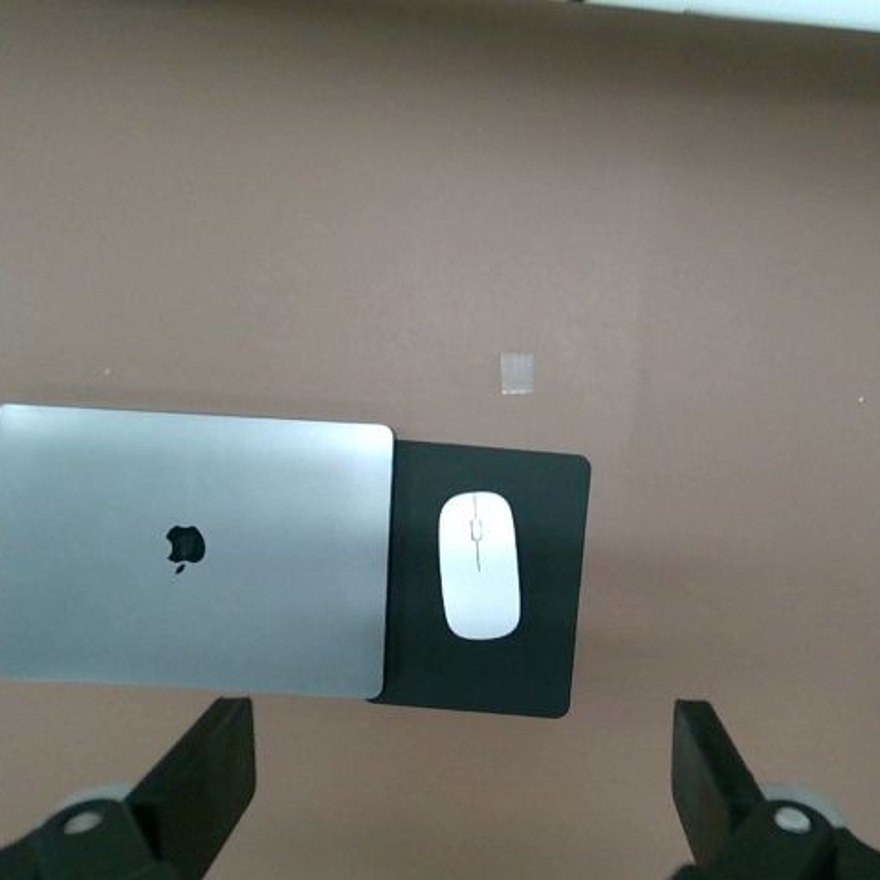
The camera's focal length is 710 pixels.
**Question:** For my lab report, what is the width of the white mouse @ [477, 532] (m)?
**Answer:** 0.056 meters

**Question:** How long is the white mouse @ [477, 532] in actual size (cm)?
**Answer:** 11.0 centimeters

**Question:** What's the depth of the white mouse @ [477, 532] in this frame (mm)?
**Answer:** 529 millimeters

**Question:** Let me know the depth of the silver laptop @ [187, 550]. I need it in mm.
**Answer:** 535 millimeters

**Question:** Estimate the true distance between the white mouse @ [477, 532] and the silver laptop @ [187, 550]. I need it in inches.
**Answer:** 8.7 inches

